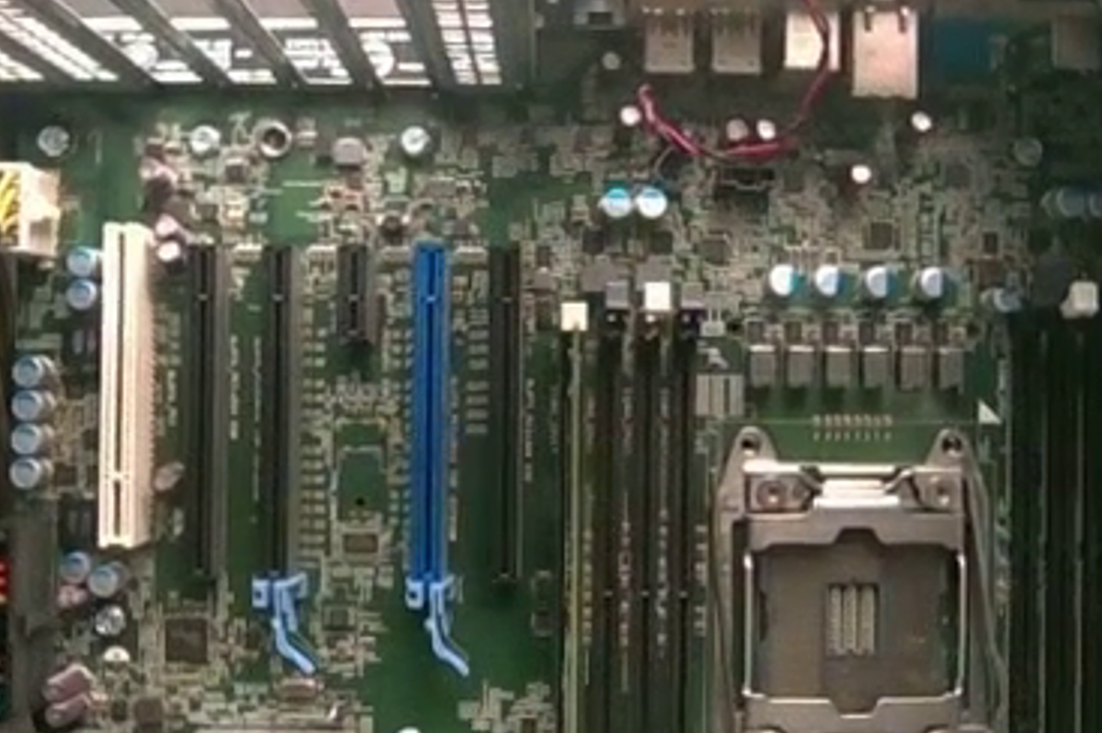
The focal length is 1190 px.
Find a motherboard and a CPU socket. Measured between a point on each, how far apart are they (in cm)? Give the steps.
Motherboard: pixel (493, 452), depth ≈ 32.5 cm
CPU socket: pixel (854, 602), depth ≈ 32.8 cm
Gap in the image plane ≈ 10.8 cm
Depth gap = 32.8 - 32.5 = 0.3 cm
Straight-line distance = √(gap in the image plane² + depth gap²) = √(10.8² + 0.3²) = 10.8 cm
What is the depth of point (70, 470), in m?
0.327
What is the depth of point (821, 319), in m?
0.330
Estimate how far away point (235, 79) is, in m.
0.322
